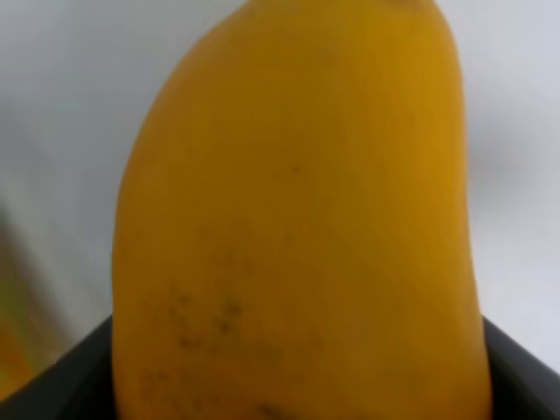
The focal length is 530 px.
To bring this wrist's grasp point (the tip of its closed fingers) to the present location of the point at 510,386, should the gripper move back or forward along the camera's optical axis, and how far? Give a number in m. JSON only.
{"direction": "back", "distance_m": 0.033}

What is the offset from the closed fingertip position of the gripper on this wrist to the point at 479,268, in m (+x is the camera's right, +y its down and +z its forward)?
(0.049, -0.015, 0.020)

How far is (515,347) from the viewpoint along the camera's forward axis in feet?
0.320

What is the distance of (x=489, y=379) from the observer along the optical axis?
91mm

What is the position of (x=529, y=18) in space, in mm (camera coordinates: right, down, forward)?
(58, -45, 125)

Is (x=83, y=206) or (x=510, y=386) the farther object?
(x=83, y=206)

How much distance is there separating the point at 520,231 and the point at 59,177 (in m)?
0.125

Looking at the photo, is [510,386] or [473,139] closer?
[510,386]

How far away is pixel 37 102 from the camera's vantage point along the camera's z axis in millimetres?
147

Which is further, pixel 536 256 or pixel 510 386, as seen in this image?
pixel 536 256

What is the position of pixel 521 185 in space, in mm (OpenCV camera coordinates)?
(59, -6, 134)

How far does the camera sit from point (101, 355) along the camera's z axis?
0.092 meters

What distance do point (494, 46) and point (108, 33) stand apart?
0.097 metres

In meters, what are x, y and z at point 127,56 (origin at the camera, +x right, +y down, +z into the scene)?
(-0.041, -0.041, 0.141)

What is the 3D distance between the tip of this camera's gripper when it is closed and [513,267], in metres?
0.062

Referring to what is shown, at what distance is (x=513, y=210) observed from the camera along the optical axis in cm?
13.5

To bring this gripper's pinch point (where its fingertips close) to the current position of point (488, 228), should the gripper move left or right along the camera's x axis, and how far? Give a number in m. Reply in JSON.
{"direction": "right", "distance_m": 0.050}

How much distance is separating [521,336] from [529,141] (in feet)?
0.169

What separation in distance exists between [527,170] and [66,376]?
0.112m

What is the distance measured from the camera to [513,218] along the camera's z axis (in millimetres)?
136

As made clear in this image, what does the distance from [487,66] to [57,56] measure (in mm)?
111

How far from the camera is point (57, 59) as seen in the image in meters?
0.145

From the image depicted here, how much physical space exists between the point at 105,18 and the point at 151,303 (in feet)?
0.309

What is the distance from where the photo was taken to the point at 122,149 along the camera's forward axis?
0.482 ft

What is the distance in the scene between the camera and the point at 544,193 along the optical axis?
0.134 metres
